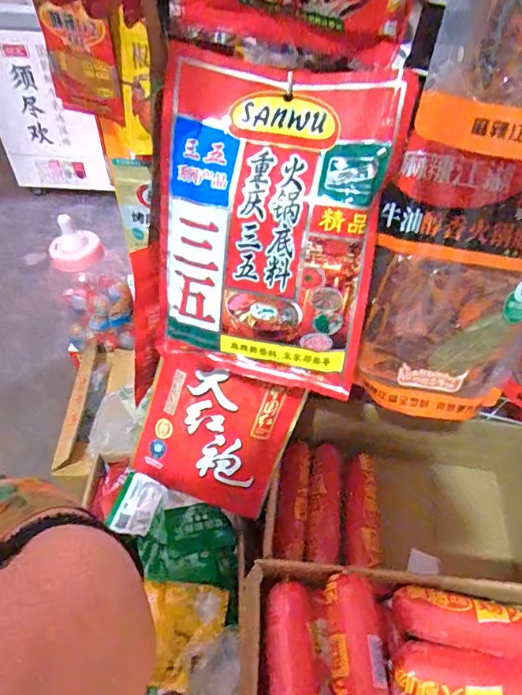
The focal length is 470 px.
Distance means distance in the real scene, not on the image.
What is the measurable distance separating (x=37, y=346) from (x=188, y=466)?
4.009 ft

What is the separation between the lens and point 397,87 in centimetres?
31.9

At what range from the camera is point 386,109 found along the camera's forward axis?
0.32 meters

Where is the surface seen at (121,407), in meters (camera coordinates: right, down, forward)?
(-0.278, 0.120, 0.926)

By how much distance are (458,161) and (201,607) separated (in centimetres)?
65.4

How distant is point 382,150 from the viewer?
1.078 ft

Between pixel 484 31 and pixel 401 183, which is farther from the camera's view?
pixel 401 183

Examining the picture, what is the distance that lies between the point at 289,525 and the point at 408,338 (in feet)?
1.02

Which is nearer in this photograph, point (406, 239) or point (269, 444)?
point (406, 239)

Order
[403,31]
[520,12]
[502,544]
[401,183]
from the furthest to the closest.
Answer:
[502,544], [401,183], [403,31], [520,12]

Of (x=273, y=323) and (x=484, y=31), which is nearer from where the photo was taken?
(x=484, y=31)

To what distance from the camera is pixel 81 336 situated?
1.15 meters

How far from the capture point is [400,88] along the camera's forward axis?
0.32 metres

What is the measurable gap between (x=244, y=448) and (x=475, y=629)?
28.3cm

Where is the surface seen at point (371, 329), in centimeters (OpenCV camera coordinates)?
(10.1, -1.6, 42.4)

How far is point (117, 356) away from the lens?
117.6cm

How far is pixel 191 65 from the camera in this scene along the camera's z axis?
0.33m

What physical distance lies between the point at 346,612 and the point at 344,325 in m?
0.26

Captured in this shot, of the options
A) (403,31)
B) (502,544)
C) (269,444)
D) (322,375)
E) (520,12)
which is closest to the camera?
(520,12)

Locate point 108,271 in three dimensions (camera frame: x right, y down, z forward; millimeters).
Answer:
(-375, -187, 1146)

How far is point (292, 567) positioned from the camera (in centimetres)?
44.3

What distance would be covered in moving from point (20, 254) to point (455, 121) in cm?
190.4

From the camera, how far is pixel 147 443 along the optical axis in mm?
577
